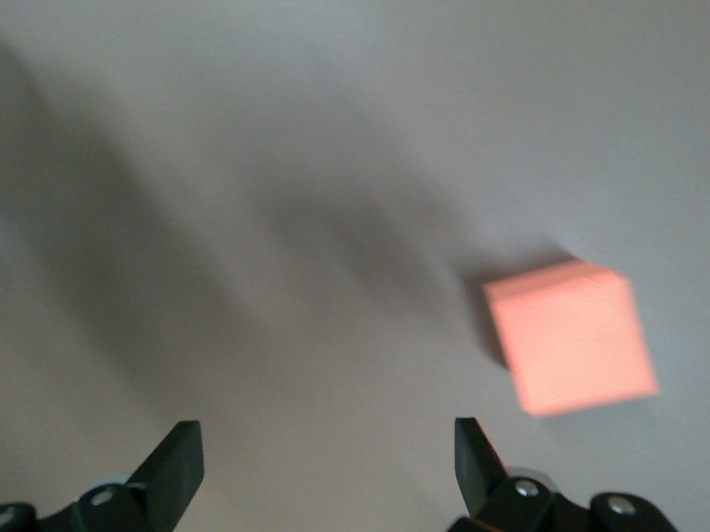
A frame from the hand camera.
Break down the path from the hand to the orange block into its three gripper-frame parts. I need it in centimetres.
right 11.5 / up 2.5 / forward 4.9
